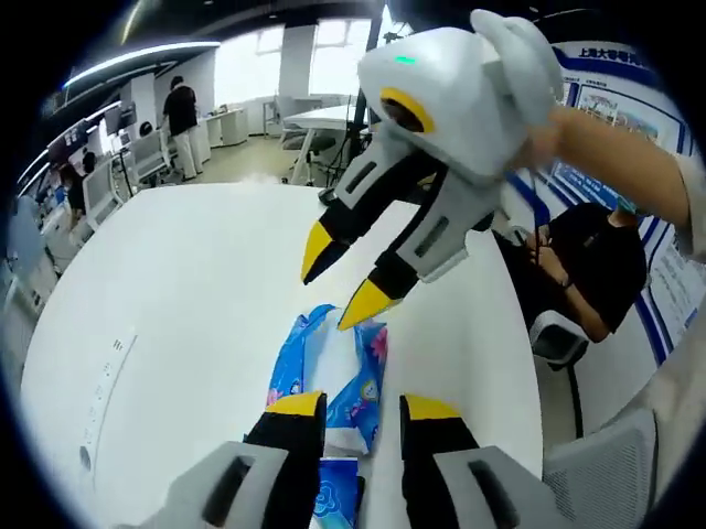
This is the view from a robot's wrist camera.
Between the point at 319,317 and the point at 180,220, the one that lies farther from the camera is the point at 180,220.
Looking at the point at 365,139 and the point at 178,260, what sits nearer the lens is the point at 178,260.
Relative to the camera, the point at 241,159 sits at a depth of 100 in.
